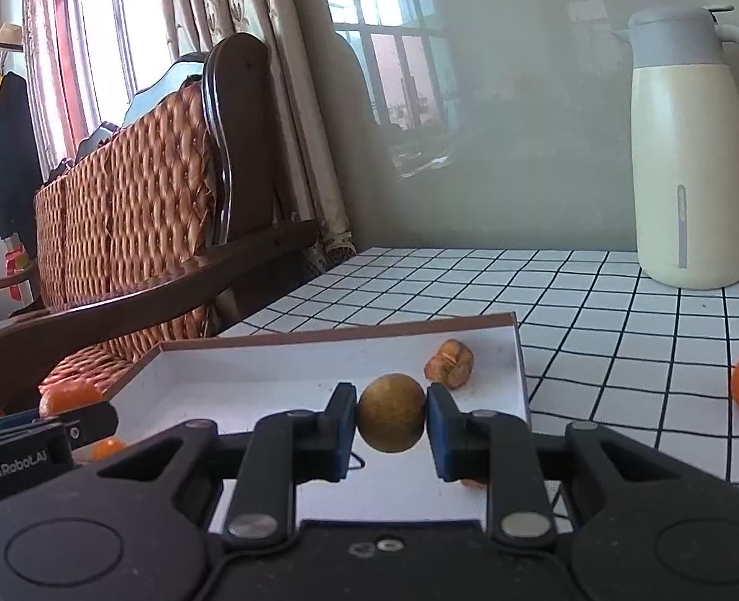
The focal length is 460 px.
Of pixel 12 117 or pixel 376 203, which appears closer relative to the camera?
pixel 376 203

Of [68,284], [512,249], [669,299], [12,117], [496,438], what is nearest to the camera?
[496,438]

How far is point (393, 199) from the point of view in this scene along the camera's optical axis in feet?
2.385

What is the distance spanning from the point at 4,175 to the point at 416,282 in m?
2.144

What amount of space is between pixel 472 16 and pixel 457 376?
18.91 inches

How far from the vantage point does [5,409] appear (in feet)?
1.263

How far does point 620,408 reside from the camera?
0.265 m

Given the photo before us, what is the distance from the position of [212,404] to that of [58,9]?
2.159m

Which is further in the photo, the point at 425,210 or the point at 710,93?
the point at 425,210

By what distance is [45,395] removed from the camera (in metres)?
0.198

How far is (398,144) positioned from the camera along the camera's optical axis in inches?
26.74

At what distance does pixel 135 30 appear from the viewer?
1.169 m

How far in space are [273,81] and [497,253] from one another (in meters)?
0.460

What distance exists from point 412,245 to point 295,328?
296 mm

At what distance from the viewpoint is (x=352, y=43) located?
652 millimetres

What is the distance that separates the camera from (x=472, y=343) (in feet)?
1.093

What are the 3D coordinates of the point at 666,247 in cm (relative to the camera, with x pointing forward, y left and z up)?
(37.4, -28.1, 4.8)

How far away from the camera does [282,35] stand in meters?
0.660

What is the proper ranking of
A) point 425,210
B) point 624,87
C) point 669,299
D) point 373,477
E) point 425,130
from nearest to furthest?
point 373,477
point 669,299
point 624,87
point 425,130
point 425,210

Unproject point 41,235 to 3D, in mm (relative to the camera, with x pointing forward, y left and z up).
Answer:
(1535, 1341, 247)

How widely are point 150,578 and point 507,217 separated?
0.629 meters

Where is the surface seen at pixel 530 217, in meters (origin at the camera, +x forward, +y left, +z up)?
(0.593, -0.217, 0.111)
